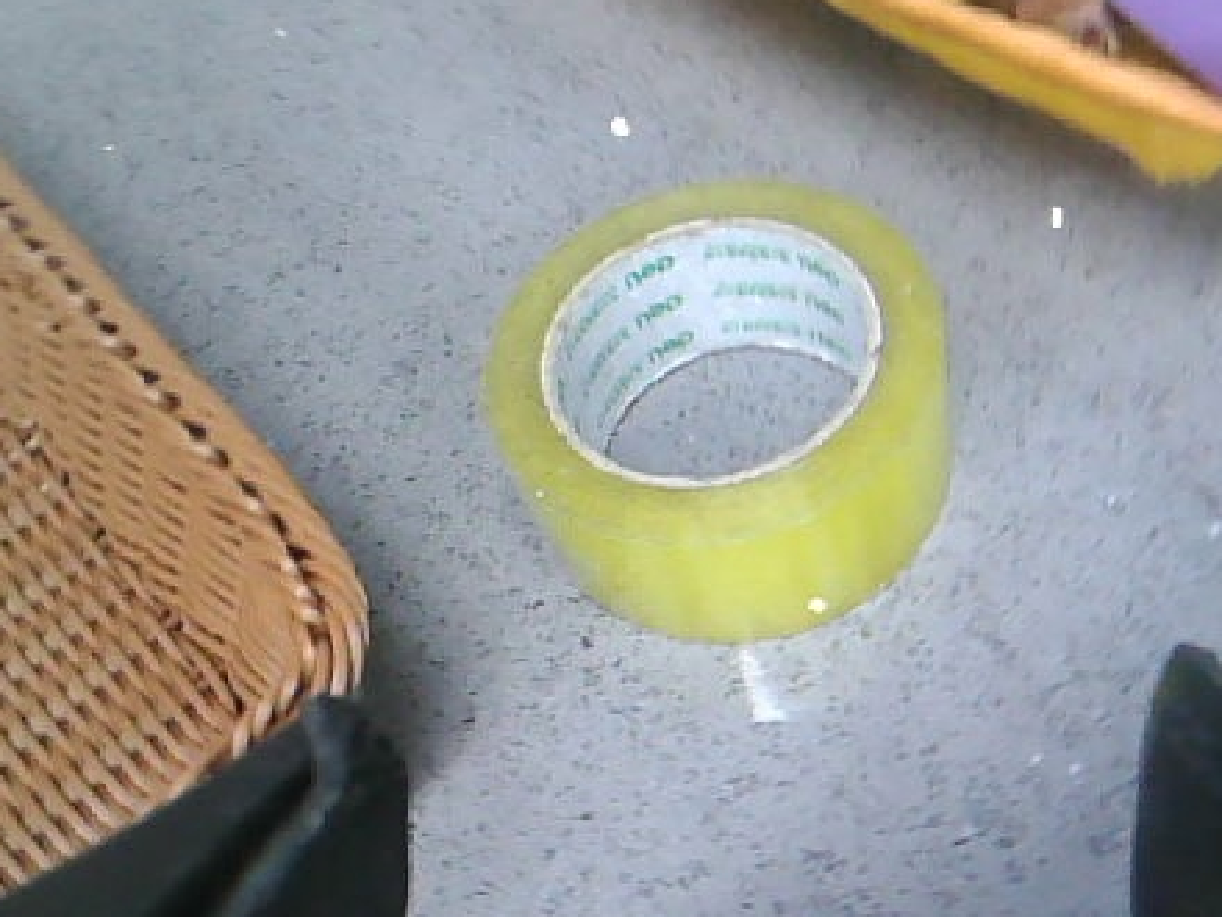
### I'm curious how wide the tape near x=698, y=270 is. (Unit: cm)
10.5cm.

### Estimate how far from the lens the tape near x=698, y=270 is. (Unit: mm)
356mm.

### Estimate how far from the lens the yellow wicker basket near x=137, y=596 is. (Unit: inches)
13.6in.

